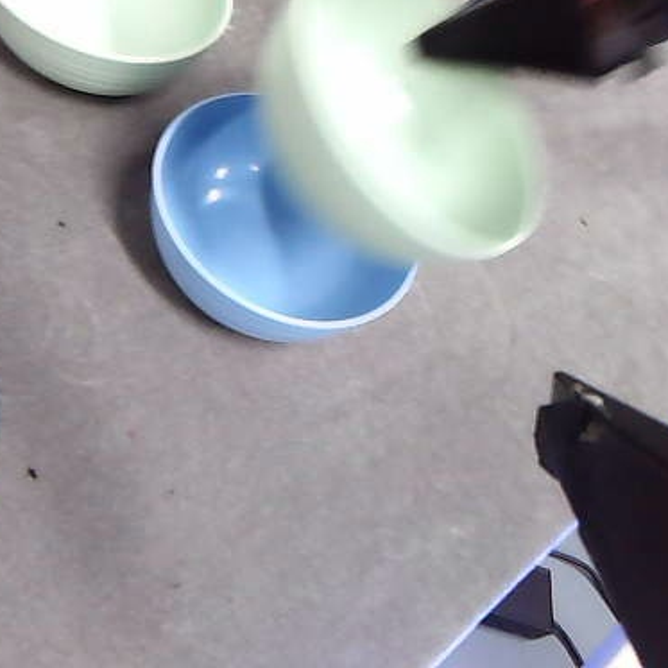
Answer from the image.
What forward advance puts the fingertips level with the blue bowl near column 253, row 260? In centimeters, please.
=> ~28 centimeters
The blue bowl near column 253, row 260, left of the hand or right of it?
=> left
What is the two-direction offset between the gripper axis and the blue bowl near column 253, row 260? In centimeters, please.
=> 1 centimeter left, 9 centimeters down
